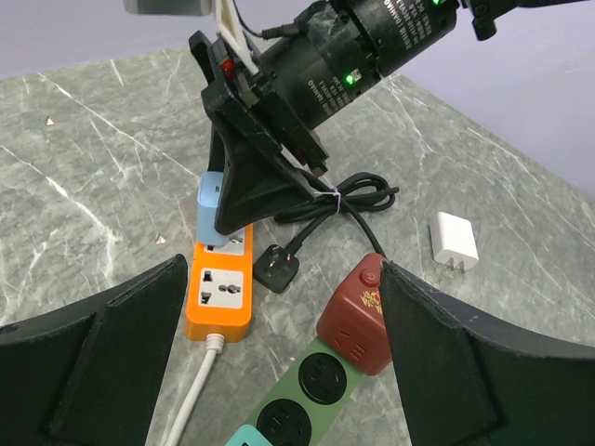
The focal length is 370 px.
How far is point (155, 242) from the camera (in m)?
0.333
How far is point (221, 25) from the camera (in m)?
0.180
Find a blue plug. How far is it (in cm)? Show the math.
Location: (211, 180)
Opposite edges: (212, 172), (212, 245)
Apparent size = 245 − 172 = 73 px
True size ≈ 5.8 cm
Depth = focal length × true size / apparent size = 370 × 5.8 / 73 = 29.4 cm
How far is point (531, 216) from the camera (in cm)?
52.5
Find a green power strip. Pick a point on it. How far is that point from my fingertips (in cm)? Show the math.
Where the fingertips would meet: at (281, 268), depth ≈ 14.9 cm
Green power strip: at (284, 418), depth ≈ 23.8 cm
Forward = object depth − fingertip depth = 23.8 − 14.9 = 8.9 cm
Right of the fingertips ≈ -0.2 cm
Down from the fingertips ≈ 11.0 cm
Total distance = √(forward² + right² + down²) = √(8.9² + (-0.2)² + 11.0²) = 14.2 cm
